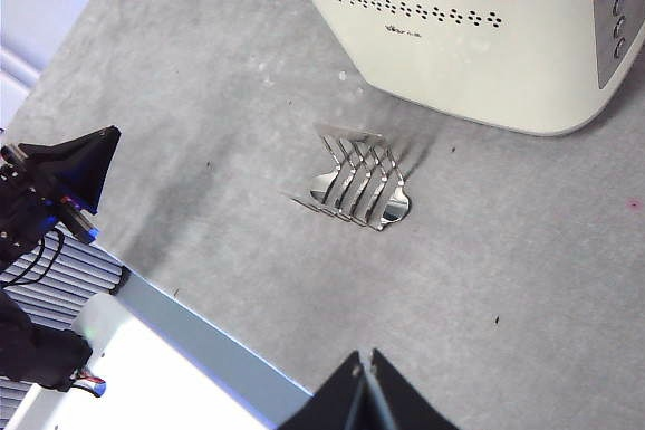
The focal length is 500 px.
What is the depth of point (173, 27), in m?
0.74
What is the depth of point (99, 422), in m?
0.55
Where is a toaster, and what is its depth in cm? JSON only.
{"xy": [502, 46], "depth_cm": 32.9}
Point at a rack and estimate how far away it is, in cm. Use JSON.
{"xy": [359, 182], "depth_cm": 49.8}
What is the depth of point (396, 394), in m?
0.10
